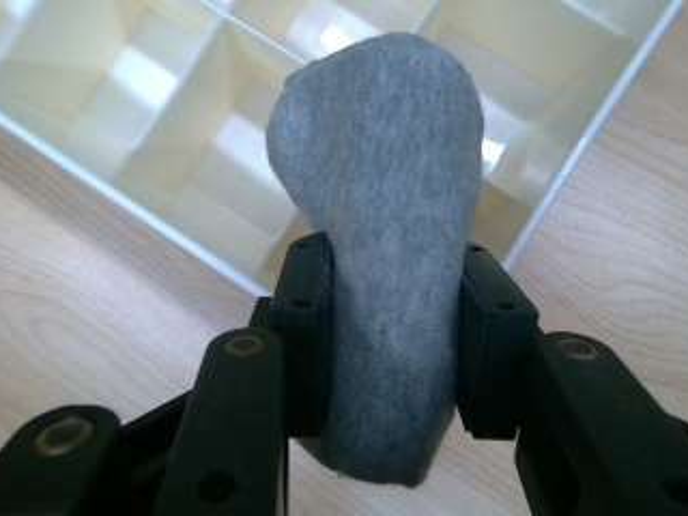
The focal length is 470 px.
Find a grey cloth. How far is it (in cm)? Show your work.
Pixel: (375, 119)
Opposite edges: (350, 476), (381, 36)
Span in the image = sqrt((381 - 350)**2 + (476 - 36)**2) = 441 px
Real span ~ 7.7 cm
Depth = focal length * real span / span in the image = 470 * 7.7 / 441 = 8.2 cm
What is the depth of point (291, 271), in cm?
8.5
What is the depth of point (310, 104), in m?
0.09
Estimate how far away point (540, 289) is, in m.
0.19
